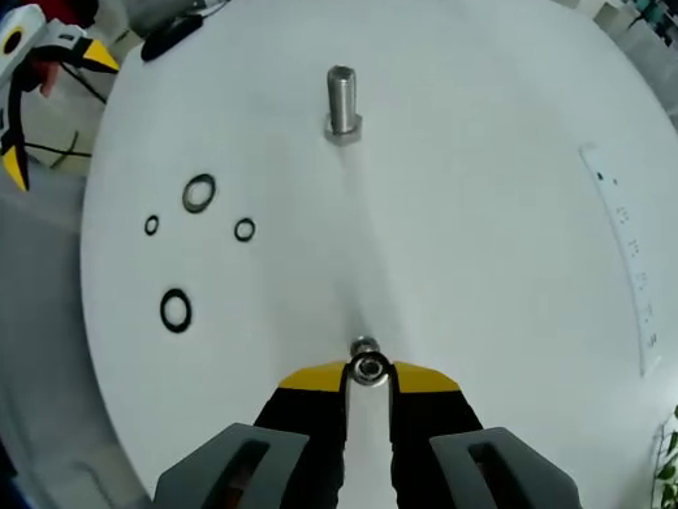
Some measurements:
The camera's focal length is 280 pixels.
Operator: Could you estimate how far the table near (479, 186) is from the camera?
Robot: Approximately 196 mm.
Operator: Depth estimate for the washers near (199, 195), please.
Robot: Approximately 205 mm.
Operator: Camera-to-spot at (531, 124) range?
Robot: Approximately 209 mm.
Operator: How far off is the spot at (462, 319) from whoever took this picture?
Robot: Approximately 176 mm.
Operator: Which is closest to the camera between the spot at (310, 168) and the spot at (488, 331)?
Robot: The spot at (488, 331).
